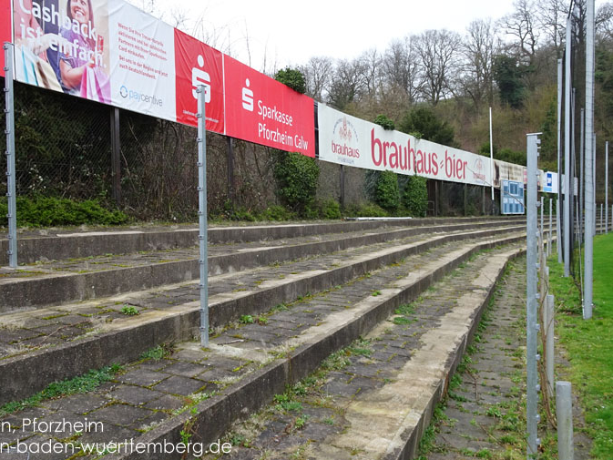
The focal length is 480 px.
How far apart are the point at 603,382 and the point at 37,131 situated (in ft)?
21.1

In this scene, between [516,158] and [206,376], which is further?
[516,158]

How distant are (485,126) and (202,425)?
43352 millimetres

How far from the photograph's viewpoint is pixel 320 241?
7786mm

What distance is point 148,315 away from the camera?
9.99 feet

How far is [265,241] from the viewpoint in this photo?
291 inches

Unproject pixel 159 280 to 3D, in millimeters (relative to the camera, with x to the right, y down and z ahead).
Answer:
(-1273, 434, 4059)

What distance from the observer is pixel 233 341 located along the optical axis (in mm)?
3252

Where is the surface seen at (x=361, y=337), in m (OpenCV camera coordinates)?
(0.48, 0.94, 4.20)

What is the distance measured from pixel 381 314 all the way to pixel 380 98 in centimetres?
2972

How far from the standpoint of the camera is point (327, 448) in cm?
228

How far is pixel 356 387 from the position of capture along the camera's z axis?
10.2 feet

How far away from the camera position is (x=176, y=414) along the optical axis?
6.84 ft

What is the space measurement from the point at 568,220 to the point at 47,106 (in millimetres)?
9638

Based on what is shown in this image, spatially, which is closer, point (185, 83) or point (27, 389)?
point (27, 389)

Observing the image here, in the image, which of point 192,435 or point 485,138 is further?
point 485,138

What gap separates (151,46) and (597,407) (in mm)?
6631

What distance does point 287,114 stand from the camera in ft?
34.9

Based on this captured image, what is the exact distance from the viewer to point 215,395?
2.29 metres

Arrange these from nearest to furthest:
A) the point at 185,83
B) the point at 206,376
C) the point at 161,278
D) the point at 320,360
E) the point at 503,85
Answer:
1. the point at 206,376
2. the point at 320,360
3. the point at 161,278
4. the point at 185,83
5. the point at 503,85

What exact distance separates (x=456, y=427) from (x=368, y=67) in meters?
35.2

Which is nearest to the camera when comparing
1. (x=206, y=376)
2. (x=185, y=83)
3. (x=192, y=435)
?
(x=192, y=435)

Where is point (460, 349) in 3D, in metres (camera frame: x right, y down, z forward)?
(1.33, 1.03, 4.18)
